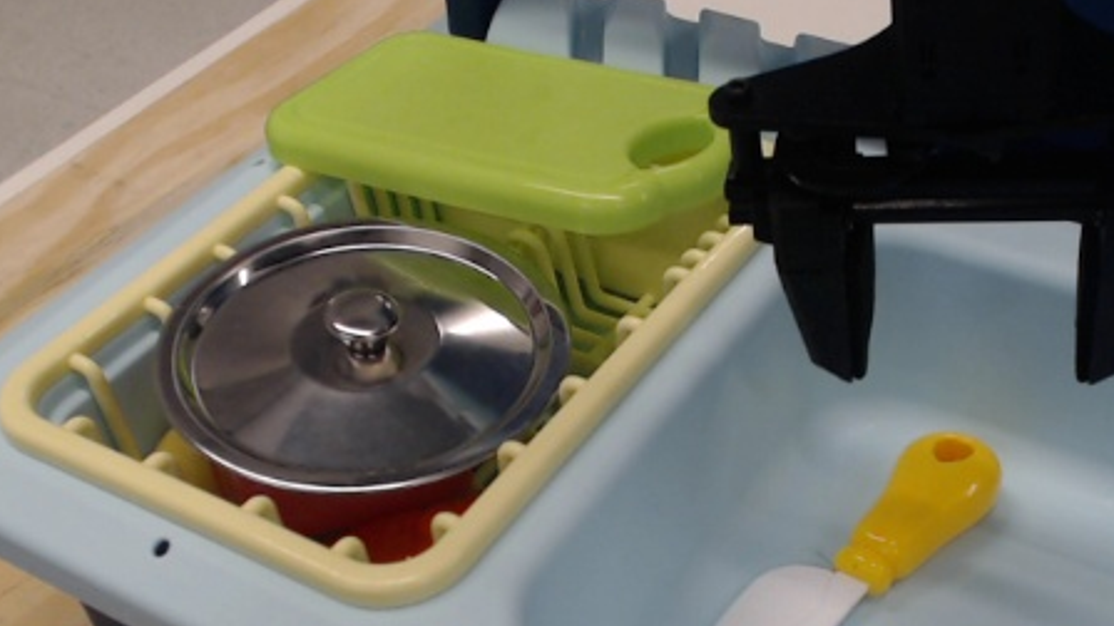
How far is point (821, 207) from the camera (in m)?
0.293
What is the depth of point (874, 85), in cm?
28.8
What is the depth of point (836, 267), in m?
0.303
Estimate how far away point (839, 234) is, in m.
0.296
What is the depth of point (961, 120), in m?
0.275
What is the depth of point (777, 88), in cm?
29.2
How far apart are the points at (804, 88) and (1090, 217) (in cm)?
6.1
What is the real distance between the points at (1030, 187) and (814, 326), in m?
0.053
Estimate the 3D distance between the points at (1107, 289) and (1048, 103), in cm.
4.4
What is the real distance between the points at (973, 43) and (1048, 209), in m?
0.046
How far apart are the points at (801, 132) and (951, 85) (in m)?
0.030
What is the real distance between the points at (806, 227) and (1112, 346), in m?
0.069
